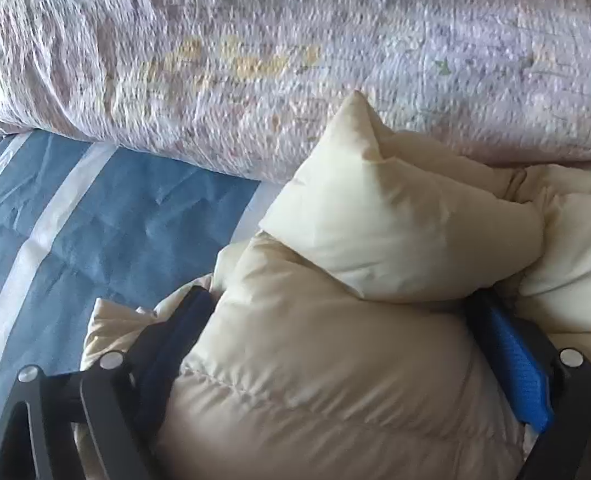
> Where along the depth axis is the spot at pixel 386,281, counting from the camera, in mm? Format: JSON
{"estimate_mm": 76}
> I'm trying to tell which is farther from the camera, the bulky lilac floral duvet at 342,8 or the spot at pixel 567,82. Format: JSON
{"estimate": "bulky lilac floral duvet at 342,8"}
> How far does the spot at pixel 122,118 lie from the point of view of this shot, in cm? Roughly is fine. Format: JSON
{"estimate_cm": 14}
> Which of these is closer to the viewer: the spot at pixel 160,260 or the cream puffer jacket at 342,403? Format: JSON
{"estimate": "cream puffer jacket at 342,403"}
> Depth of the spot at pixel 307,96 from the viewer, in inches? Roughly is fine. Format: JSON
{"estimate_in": 4}
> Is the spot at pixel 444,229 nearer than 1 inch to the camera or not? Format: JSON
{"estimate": false}
